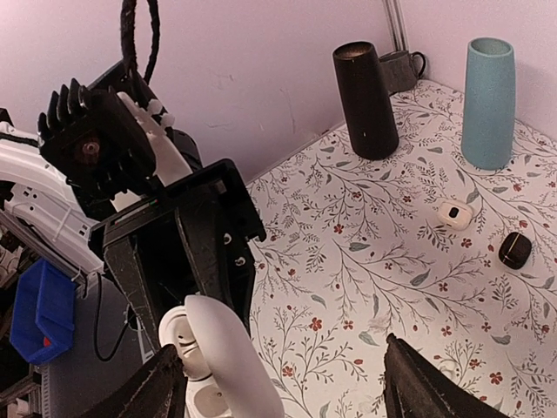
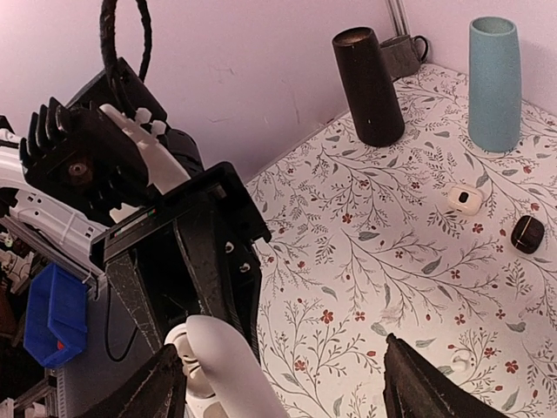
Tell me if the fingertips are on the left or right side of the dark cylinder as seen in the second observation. Left.
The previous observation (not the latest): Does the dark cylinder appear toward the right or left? Right.
